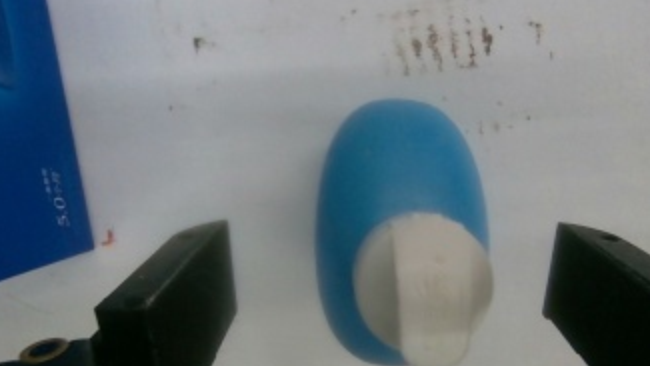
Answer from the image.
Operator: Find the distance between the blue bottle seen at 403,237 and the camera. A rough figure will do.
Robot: Around 10 cm.
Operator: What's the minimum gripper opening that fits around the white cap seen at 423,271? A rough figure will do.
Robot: Around 3 cm.
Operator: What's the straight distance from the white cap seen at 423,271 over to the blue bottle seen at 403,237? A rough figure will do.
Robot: Around 1 cm.
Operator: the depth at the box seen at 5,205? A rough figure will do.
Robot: Around 21 cm.
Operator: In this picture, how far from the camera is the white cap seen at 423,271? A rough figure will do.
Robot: Around 9 cm.
